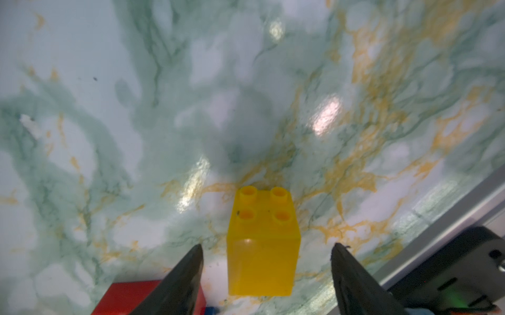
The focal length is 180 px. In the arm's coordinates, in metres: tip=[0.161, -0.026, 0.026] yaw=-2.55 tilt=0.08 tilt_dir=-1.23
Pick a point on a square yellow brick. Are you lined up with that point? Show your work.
Square yellow brick: at (263, 237)
Where the gripper would land: (263, 254)
Offset right in the image ≈ 0.000 m
Offset up in the image ≈ 0.025 m
Image right, in the arm's axes = (cos(yaw), sin(yaw)) = (cos(-2.55), sin(-2.55)) = (-0.830, -0.558)
Image up, in the arm's axes = (-sin(yaw), cos(yaw)) = (0.558, -0.830)
Move = offset right · image right + offset up · image up = 0.000 · (-0.830, -0.558) + 0.025 · (0.558, -0.830) = (0.014, -0.021) m
Goal = tip + move = (0.161, -0.026) + (0.014, -0.021) = (0.175, -0.047) m
Length of the move = √(0.014² + (-0.021)²) = 0.025 m
Lined up (within 0.02 m)? 0.025 ≥ 0.02, so no
